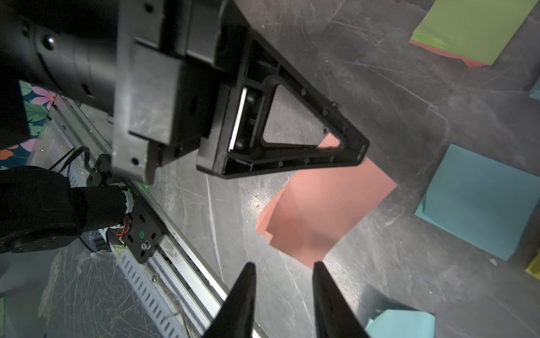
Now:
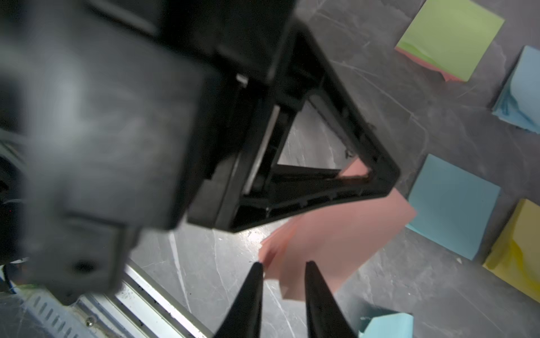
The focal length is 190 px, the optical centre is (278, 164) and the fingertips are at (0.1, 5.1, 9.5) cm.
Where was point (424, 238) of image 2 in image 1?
[448, 234]
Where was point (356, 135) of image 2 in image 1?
[319, 110]
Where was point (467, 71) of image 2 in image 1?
[493, 54]
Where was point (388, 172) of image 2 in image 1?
[356, 143]
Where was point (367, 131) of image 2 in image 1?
[329, 107]
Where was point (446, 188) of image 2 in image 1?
[473, 179]
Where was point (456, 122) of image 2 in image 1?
[484, 109]
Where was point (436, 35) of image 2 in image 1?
[455, 22]
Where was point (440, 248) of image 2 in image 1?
[469, 246]
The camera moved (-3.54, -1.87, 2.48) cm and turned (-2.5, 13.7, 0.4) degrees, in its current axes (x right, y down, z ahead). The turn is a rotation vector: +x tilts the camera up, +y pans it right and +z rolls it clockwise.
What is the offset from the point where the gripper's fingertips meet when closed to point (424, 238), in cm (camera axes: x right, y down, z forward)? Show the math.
Same point in image 1: (448, 234)
Lens distortion: small
Without the rotation = (448, 234) rotated by (2.5, -13.7, -0.4) degrees = (378, 214)
Parallax in x = 378 - 424 = -46 px
Pixels from centre = 378 - 278 = 100 px
Depth = (focal length × move right - pixels from centre × move ahead) / parallax = (190 × (-3.54) - 100 × 2.48) / (-46) = (-672.6 - 248) / (-46) = -920.6 / (-46) = 20.0 cm
Right of the camera ≈ 15.4 cm
Down from the camera ≈ 7.3 cm
From the fingertips = (right, down, depth) - fingertips = (15.4, 7.3, 20.0) - (0.1, 5.1, 9.5) = (15.3, 2.2, 10.5) cm
Between the fingers? no
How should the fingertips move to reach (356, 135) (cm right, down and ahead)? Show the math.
Same point in image 1: (319, 110)
Lens distortion: small
Without the rotation = (319, 110) rotated by (2.5, -13.7, -0.4) degrees = (273, 102)
Parallax in x = 273 - 356 = -83 px
Pixels from centre = 273 - 278 = -5 px
Depth = (focal length × move right - pixels from centre × move ahead) / parallax = (190 × (-3.54) - (-5) × 2.48) / (-83) = (-672.6 - (-12.4)) / (-83) = -660.2 / (-83) = 8.0 cm
Right of the camera = (x - centre x) × depth / focal length = (356 - 278) × 8.0 / 190 = 3.3 cm
Down from the camera = (y - centre y) × depth / focal length = (135 - 164) × 8.0 / 190 = -1.2 cm
From the fingertips = (right, down, depth) - fingertips = (3.3, -1.2, 8.0) - (0.1, 5.1, 9.5) = (3.2, -6.3, -1.5) cm
Between the fingers? no
